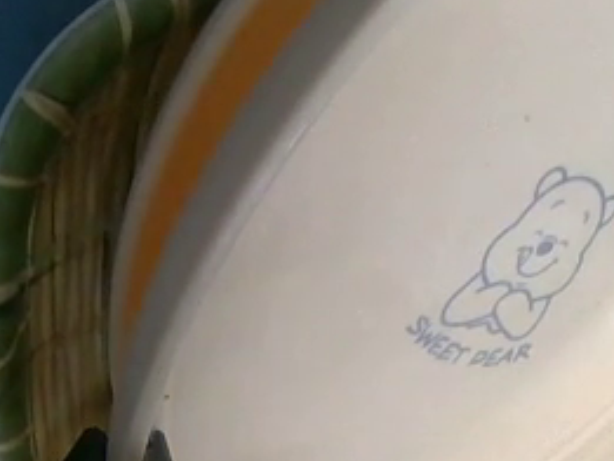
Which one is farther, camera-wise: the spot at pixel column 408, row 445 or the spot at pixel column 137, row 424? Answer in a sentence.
The spot at pixel column 408, row 445 is deeper.
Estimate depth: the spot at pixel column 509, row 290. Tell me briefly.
About 19.2 cm from the camera.
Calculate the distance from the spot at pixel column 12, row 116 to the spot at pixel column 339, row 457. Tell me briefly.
roughly 9.4 cm
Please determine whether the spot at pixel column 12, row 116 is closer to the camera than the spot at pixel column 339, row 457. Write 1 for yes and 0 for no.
1
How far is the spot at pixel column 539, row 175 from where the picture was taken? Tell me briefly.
About 17.7 cm from the camera.
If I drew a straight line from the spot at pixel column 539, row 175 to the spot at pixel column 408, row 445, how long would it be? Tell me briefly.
Around 6.5 cm, point to point.
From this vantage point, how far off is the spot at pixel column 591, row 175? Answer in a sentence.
I'd say 18.6 cm.
